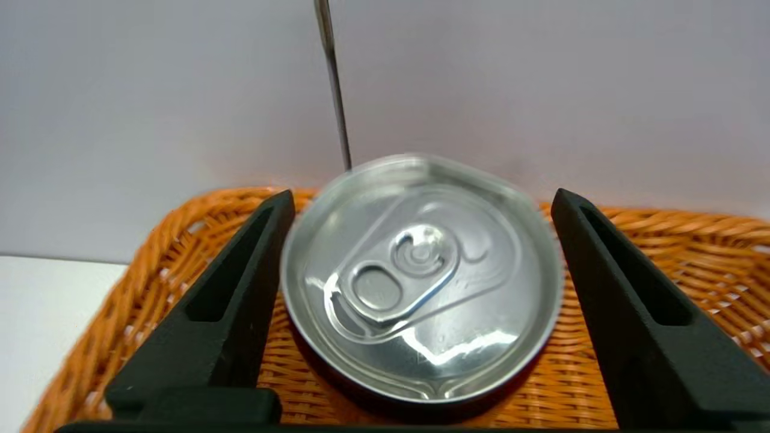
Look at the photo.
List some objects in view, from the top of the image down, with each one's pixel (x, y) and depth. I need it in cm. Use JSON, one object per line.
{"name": "thin metal rod", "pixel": [327, 44], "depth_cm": 13.9}
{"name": "brown wicker basket", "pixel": [722, 263], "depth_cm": 17.2}

